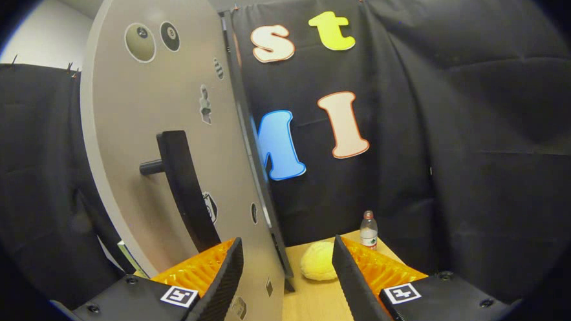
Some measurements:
The scene depth at the spot at (377, 305) is 6 centimetres.
Seen from the camera, the spot at (353, 77) lies at a depth of 76 centimetres.
Looking through the camera, the spot at (291, 119) is about 80 centimetres away.
From the spot at (453, 129) to the spot at (381, 124) it is 29 centimetres.
Of the spot at (381, 124) and the spot at (453, 129), the one nearer the lens is the spot at (453, 129).
From the look of it, the spot at (397, 122) is 74 centimetres from the camera.
The depth of the spot at (286, 312) is 44 centimetres.
The actual distance between the spot at (286, 312) and the spot at (397, 122) is close to 84 centimetres.
